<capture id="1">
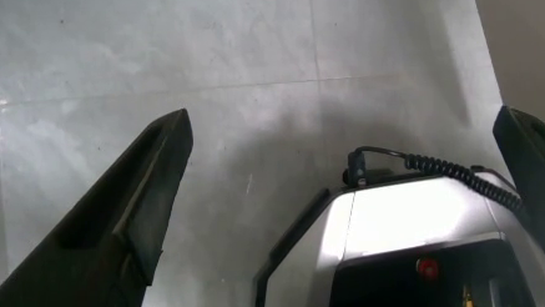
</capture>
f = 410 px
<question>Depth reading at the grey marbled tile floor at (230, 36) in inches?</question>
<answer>~29.7 in</answer>
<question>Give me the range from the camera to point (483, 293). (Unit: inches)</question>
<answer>~22.0 in</answer>
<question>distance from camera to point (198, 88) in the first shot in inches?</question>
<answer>~29.8 in</answer>
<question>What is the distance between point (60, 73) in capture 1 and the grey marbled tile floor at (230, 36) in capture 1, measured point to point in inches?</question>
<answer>~11.8 in</answer>
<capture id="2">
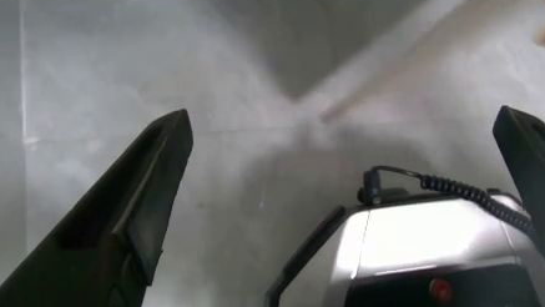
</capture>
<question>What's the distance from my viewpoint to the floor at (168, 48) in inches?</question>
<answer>~30.0 in</answer>
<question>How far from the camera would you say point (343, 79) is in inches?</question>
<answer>~30.5 in</answer>
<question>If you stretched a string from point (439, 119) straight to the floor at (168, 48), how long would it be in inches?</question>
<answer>~21.4 in</answer>
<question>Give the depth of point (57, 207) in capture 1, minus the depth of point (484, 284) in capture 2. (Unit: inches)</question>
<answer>8.3 in</answer>
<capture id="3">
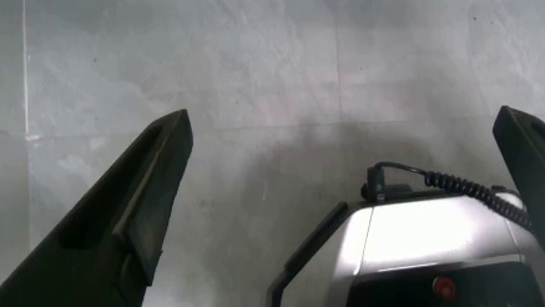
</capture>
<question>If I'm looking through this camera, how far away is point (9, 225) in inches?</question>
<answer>~27.4 in</answer>
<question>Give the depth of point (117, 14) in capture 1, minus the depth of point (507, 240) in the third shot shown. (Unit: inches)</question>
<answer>7.5 in</answer>
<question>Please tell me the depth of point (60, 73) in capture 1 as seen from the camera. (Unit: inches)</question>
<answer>~29.1 in</answer>
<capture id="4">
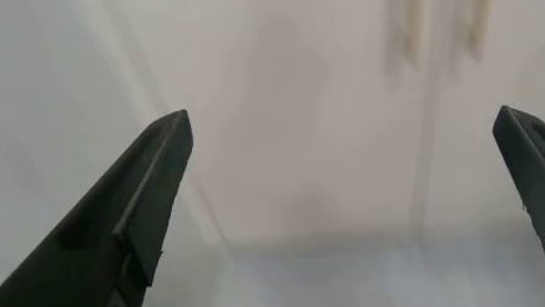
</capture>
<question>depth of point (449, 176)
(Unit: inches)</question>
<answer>~27.0 in</answer>
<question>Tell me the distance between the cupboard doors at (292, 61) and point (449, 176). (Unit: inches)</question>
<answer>~14.2 in</answer>
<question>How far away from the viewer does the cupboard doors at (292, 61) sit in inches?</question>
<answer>~21.2 in</answer>
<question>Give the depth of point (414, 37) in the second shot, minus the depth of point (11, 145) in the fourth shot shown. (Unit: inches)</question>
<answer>14.0 in</answer>
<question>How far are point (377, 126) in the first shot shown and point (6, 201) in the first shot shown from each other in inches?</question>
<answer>~26.7 in</answer>
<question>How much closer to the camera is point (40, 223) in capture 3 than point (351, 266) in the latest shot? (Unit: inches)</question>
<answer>6.4 in</answer>
